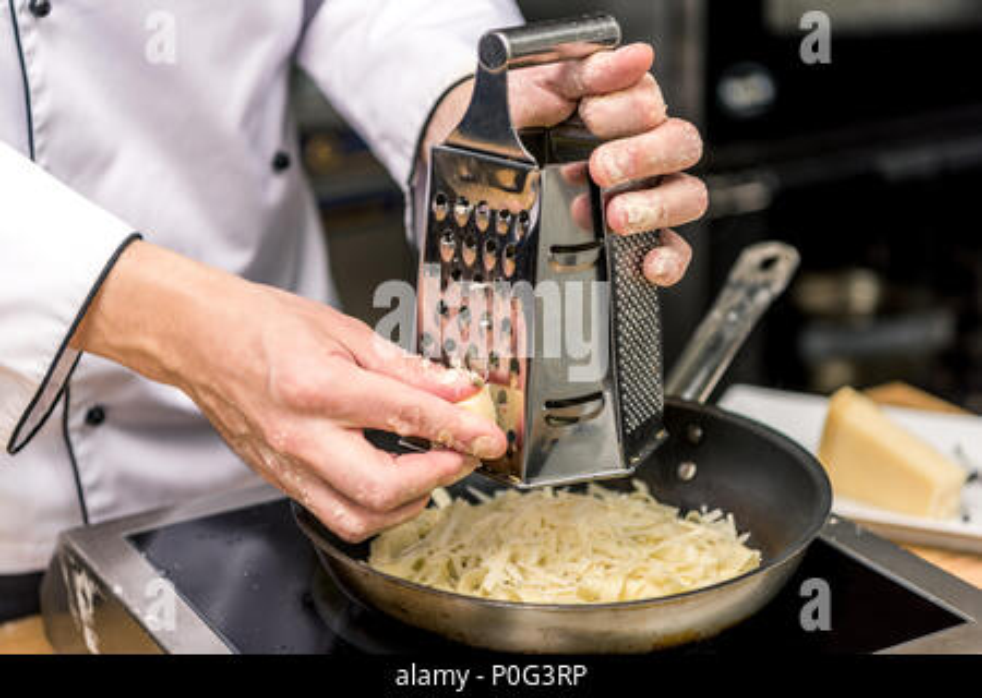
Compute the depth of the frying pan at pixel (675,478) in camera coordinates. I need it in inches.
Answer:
41.0 in
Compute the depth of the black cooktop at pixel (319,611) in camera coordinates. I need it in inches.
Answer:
36.5 in
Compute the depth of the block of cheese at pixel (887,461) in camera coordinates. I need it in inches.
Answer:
43.3 in
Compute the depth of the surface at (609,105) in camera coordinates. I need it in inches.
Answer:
35.1 in
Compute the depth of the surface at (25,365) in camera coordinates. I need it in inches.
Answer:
36.1 in
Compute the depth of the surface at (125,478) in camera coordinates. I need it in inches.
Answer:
43.6 in
